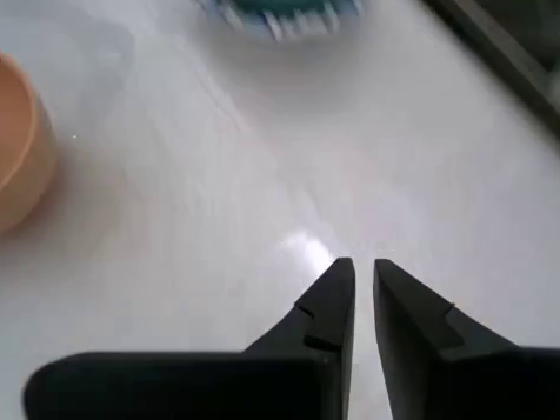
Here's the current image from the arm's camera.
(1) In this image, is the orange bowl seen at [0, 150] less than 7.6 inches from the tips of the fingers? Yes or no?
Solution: no
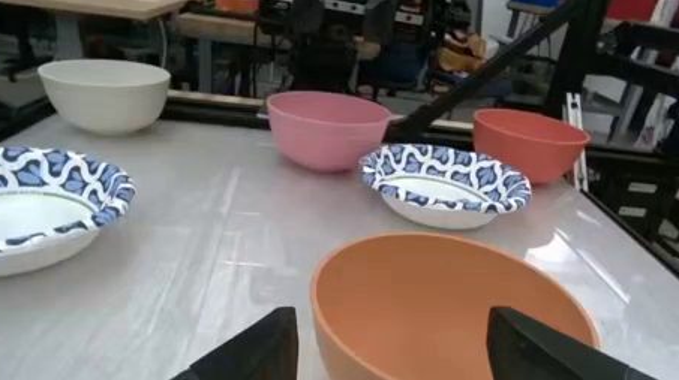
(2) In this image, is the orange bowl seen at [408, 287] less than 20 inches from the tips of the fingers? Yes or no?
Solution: yes
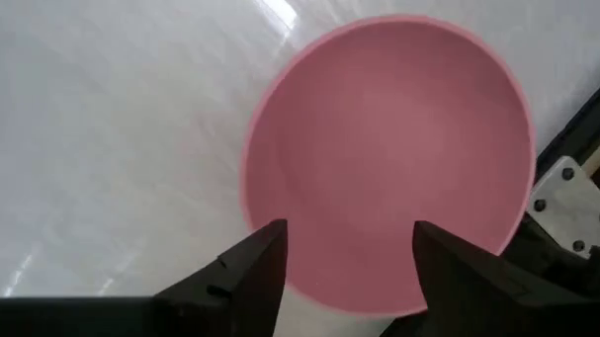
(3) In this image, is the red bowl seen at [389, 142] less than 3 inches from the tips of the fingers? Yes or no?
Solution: no
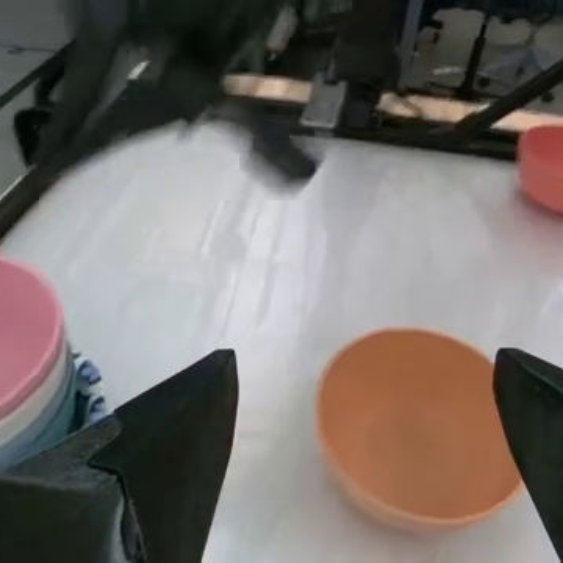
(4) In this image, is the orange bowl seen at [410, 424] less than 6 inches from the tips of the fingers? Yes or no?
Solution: no
